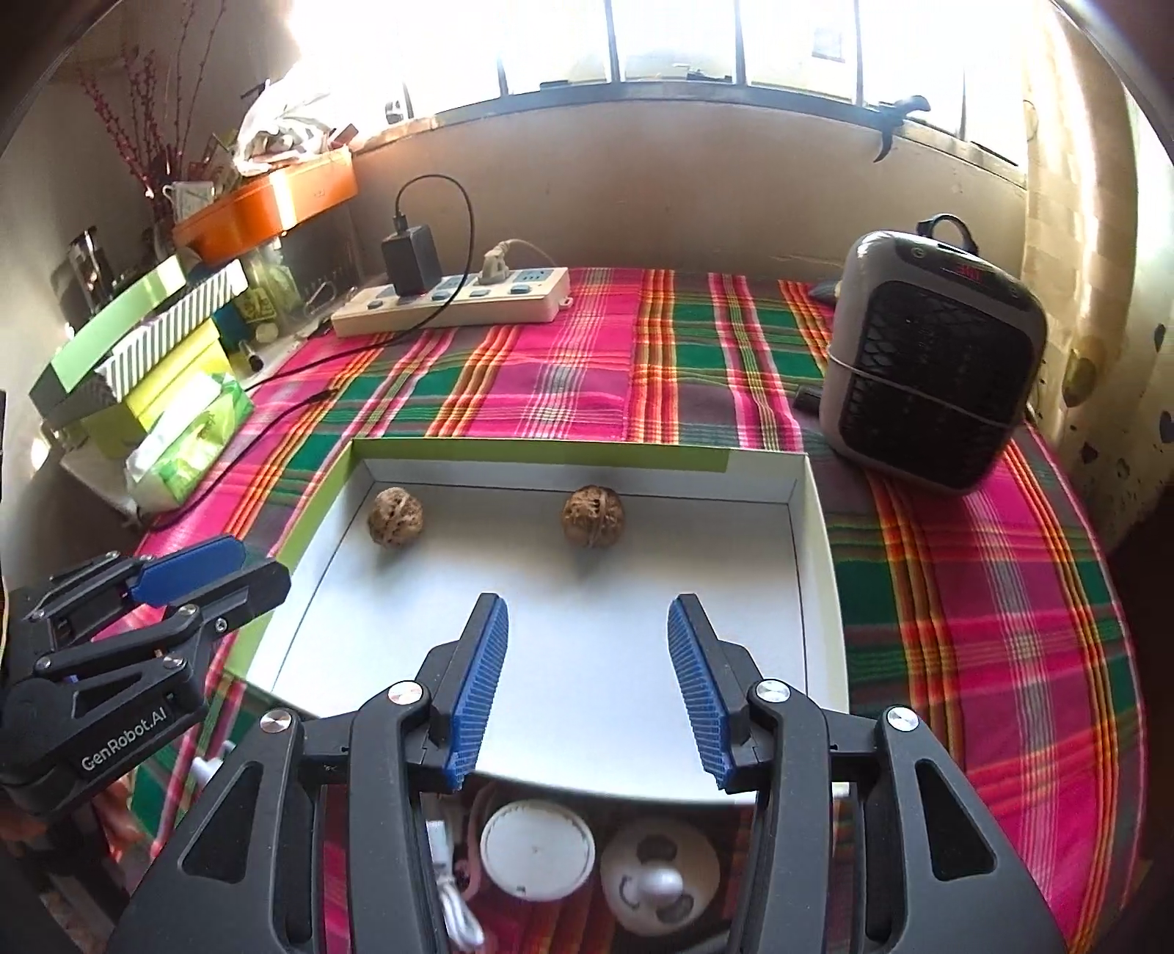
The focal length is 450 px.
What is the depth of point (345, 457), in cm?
22.7
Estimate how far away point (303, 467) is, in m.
0.28
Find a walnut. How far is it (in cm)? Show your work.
Pixel: (593, 514)
Endpoints: (561, 516), (624, 516)
Span in pixels = 624 - 561 = 63 px
Real span ≈ 2.7 cm
Distance = focal length * real span / span in pixels = 450 * 2.7 / 63 = 19.3 cm
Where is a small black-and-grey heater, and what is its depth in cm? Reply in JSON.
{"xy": [935, 352], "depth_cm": 15.5}
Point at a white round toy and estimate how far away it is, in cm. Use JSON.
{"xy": [658, 869], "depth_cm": 10.0}
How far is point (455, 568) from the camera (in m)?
0.21
